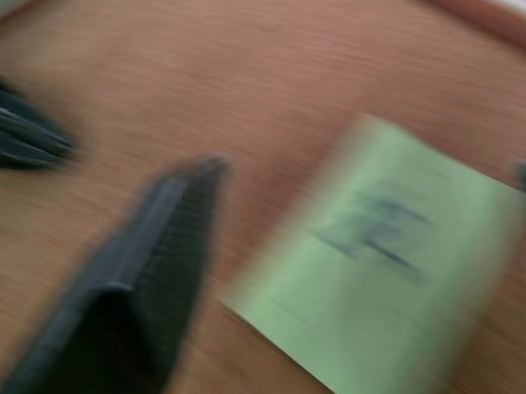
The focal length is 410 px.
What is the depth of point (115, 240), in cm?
6.4
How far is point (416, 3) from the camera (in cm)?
17.8
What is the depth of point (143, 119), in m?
0.167
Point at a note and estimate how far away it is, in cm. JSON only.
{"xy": [389, 259], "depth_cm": 12.0}
